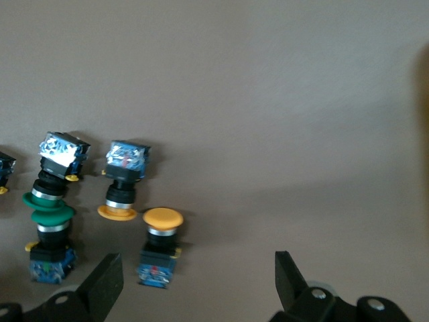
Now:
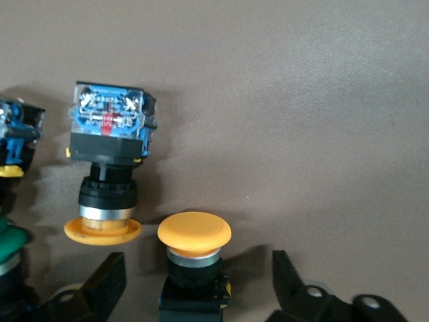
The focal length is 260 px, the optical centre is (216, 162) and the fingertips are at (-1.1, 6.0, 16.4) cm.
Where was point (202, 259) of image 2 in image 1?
[166, 232]
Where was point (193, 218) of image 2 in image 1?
[163, 211]
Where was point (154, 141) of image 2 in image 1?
[147, 168]
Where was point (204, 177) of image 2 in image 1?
[172, 190]
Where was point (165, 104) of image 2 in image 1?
[155, 150]
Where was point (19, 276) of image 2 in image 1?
[67, 233]
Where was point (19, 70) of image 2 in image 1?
[79, 122]
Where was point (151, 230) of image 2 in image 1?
[141, 215]
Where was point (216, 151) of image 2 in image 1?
[179, 177]
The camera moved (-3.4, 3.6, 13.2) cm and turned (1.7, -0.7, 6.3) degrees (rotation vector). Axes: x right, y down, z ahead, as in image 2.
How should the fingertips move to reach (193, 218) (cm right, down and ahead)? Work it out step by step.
Same point in image 1: (163, 211)
Lens distortion: small
With the camera's turn undone = (163, 211) rotated by (-1.7, 0.7, -6.3) degrees = (172, 224)
Disparity in x = 172 - 193 = -21 px
Pixels from centre = 172 - 216 = -44 px
Depth = (focal length * move right - pixels from centre * move ahead) / disparity = (260 * (-3.4) - (-44) * 13.2) / (-21) = (-884 - (-580.8)) / (-21) = -303.2 / (-21) = 14.4 cm
Right of the camera = (x - centre x) * depth / focal length = (193 - 216) * 14.4 / 260 = -1.3 cm
Down from the camera = (y - centre y) * depth / focal length = (218 - 162) * 14.4 / 260 = 3.1 cm
Offset = (right, down, depth) - fingertips = (-1.3, 3.1, 14.4) - (-1.1, 6.0, 16.4) = (-0.2, -2.9, -2.0) cm
Is that point where the fingertips would close? no
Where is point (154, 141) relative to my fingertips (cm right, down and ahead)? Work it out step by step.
Same point in image 1: (147, 168)
Lens distortion: small
With the camera's turn undone = (147, 168) rotated by (-1.7, 0.7, -6.3) degrees = (152, 183)
Disparity in y = 183 - 141 = 42 px
Pixels from centre = 183 - 162 = 21 px
Depth = (focal length * move down - pixels from centre * move ahead) / disparity = (260 * 3.6 - 21 * 13.2) / 42 = (936 - 277.2) / 42 = 658.8 / 42 = 15.7 cm
Right of the camera = (x - centre x) * depth / focal length = (154 - 216) * 15.7 / 260 = -3.7 cm
Down from the camera = (y - centre y) * depth / focal length = (141 - 162) * 15.7 / 260 = -1.3 cm
Offset = (right, down, depth) - fingertips = (-3.7, -1.3, 15.7) - (-1.1, 6.0, 16.4) = (-2.6, -7.3, -0.7) cm
Is that point where the fingertips would close? no
